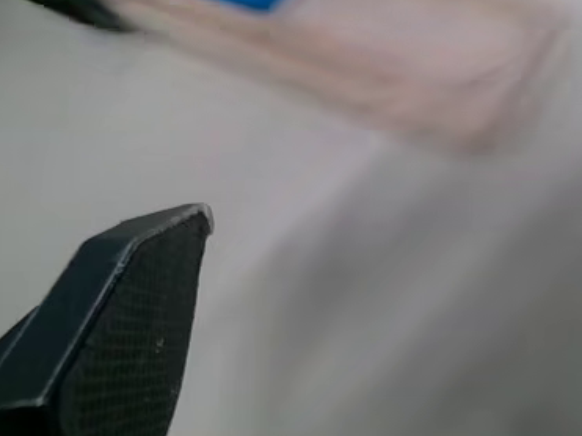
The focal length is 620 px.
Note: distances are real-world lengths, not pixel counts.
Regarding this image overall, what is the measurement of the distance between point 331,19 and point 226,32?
0.114 feet

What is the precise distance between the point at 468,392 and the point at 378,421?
1.9 centimetres

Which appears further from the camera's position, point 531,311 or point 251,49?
point 251,49

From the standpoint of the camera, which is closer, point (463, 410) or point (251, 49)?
point (463, 410)

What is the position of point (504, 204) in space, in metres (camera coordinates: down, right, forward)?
(-0.003, 0.049, 0.138)

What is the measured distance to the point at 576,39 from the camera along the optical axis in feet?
0.508

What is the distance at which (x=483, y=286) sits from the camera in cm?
13.1

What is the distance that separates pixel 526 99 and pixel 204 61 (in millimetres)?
100

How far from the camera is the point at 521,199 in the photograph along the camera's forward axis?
13.7cm

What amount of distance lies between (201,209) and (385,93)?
8.5cm

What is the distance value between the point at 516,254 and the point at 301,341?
0.170ft

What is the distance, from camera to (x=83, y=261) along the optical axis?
0.076 meters

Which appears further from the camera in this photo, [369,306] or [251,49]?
[251,49]

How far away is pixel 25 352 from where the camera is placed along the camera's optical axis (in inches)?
2.55

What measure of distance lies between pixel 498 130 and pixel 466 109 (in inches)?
0.44

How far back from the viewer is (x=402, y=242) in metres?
0.144

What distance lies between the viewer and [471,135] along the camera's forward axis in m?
0.151

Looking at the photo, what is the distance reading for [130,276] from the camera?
0.243 feet

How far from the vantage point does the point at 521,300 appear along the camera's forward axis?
0.412 feet

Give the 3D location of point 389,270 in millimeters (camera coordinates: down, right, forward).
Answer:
(12, 23, 142)

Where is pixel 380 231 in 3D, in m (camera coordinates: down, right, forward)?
(0.003, 0.022, 0.147)
